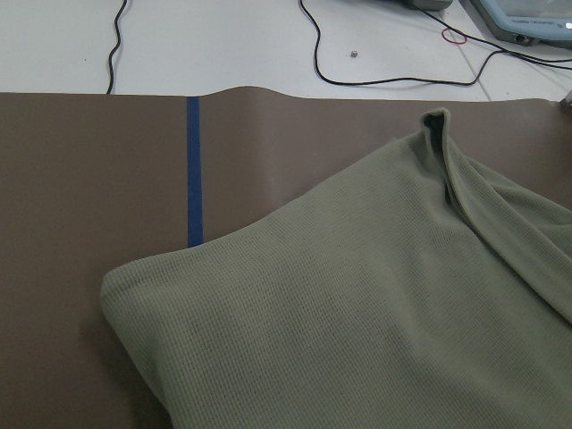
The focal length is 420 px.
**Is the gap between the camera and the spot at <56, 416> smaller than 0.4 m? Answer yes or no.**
yes

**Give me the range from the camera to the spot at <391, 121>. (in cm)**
37 cm

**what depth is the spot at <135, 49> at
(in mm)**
540 mm

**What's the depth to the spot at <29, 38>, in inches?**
21 in

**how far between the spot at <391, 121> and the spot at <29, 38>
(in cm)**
47 cm

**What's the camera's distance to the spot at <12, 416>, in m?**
0.21 m

